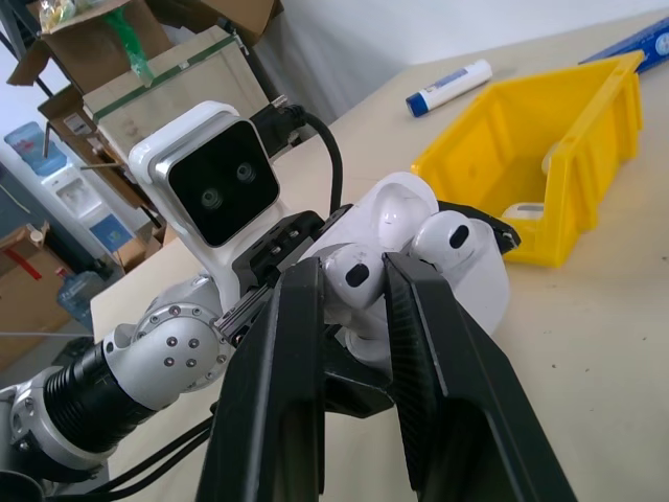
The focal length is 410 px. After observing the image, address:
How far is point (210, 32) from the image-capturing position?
102.7cm

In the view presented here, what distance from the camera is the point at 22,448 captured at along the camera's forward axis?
0.226m

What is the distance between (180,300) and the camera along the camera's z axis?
0.776 feet

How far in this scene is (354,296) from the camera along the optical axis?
0.101m

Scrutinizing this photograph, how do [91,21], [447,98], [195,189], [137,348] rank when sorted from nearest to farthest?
[195,189] < [137,348] < [447,98] < [91,21]

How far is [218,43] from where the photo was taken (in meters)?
1.044

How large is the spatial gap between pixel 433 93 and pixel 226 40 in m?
0.663

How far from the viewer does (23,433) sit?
0.228 meters

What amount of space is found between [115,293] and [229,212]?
605mm

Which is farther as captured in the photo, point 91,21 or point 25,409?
point 91,21

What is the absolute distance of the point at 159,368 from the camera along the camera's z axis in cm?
23.0

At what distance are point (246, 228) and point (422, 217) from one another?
0.293 feet

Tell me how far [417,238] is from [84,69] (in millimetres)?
1066

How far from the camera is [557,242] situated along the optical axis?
0.874 ft

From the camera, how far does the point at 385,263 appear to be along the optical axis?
0.100 metres

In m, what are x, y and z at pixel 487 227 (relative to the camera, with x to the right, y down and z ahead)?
(0.048, -0.007, 0.125)

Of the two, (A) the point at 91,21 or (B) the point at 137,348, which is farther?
(A) the point at 91,21

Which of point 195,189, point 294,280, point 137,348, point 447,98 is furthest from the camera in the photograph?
point 447,98

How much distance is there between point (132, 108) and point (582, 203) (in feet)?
3.196

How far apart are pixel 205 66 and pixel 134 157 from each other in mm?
997

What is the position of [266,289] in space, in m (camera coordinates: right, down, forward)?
(-0.025, 0.016, 0.164)

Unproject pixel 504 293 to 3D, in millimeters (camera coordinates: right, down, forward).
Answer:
(55, 14, 131)

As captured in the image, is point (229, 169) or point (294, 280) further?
point (229, 169)
